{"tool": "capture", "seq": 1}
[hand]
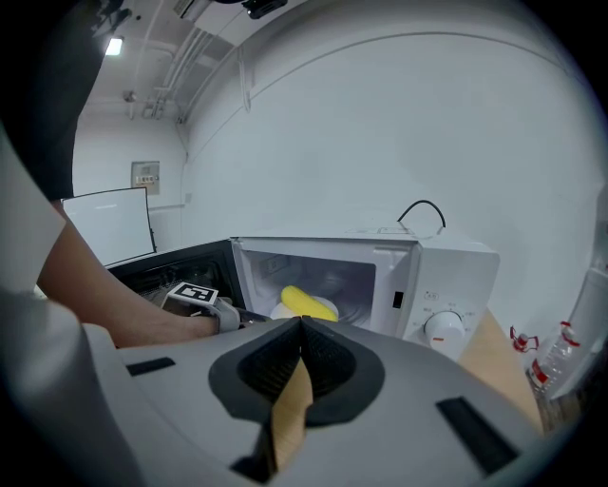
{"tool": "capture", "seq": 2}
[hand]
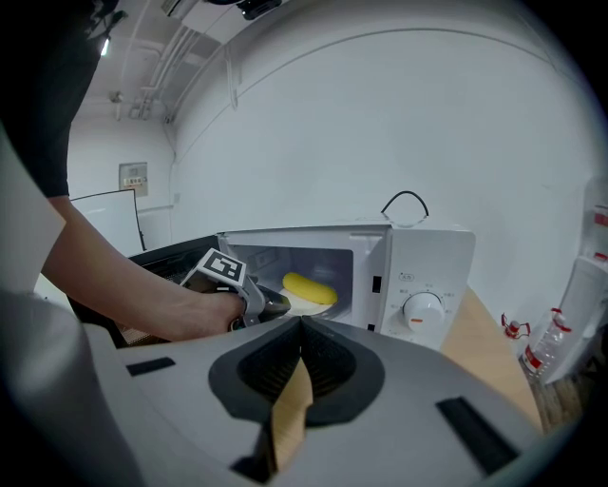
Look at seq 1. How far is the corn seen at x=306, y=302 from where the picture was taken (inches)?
11.2

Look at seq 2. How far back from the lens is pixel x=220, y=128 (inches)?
37.6

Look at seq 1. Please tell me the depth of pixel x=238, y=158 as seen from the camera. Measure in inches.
40.5

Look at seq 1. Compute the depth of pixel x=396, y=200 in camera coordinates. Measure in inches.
22.0

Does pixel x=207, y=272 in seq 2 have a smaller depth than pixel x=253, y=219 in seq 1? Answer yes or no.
Yes

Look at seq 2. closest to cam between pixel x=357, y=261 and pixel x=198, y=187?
pixel x=357, y=261

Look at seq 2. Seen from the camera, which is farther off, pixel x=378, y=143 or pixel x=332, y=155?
pixel x=332, y=155

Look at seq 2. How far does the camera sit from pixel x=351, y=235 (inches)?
6.2

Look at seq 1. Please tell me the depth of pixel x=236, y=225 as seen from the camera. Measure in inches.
48.1

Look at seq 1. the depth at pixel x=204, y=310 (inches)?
5.9

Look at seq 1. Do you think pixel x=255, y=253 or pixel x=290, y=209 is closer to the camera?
pixel x=255, y=253

